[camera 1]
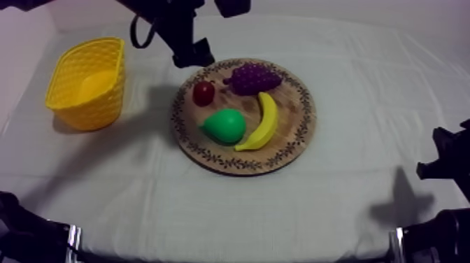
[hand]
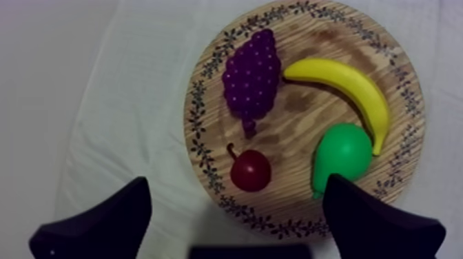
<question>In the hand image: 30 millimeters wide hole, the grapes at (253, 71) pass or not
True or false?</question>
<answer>False</answer>
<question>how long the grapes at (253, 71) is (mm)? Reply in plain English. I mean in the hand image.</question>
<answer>About 127 millimeters.</answer>
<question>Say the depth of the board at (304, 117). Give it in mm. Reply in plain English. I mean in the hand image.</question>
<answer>Close to 336 millimeters.</answer>
